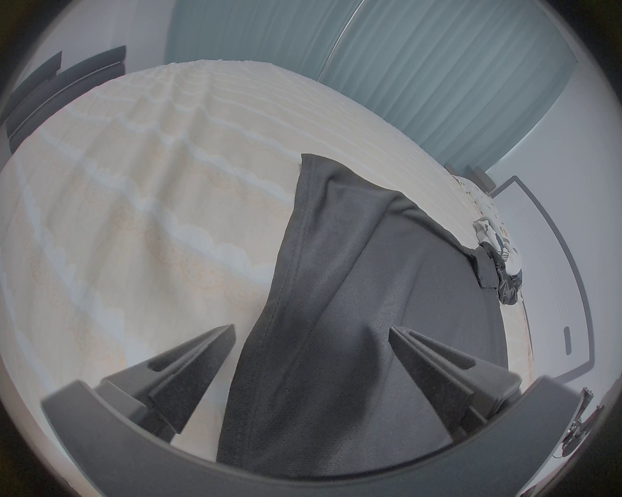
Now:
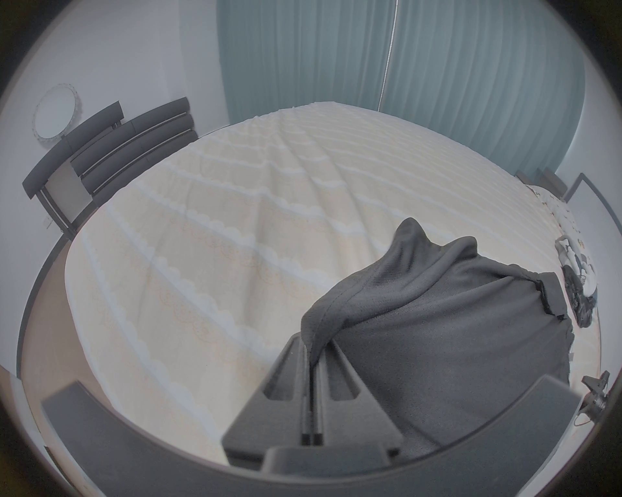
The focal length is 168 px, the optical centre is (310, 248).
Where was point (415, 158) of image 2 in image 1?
[321, 109]
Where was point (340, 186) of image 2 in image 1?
[199, 110]
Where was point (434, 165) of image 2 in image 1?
[340, 120]
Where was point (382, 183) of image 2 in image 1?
[254, 113]
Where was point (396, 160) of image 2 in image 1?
[292, 104]
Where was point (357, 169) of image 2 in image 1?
[234, 102]
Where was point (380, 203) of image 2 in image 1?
[235, 124]
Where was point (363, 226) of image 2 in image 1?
[193, 137]
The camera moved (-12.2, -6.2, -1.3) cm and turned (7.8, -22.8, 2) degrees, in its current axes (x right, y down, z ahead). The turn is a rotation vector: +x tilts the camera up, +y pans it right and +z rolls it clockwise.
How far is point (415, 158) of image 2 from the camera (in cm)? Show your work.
Same point in image 1: (321, 109)
Lens distortion: too large to triangulate
Depth ~ 36.4 cm
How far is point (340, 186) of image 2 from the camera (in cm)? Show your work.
Same point in image 1: (199, 110)
Lens distortion: too large to triangulate
Depth ~ 23.7 cm
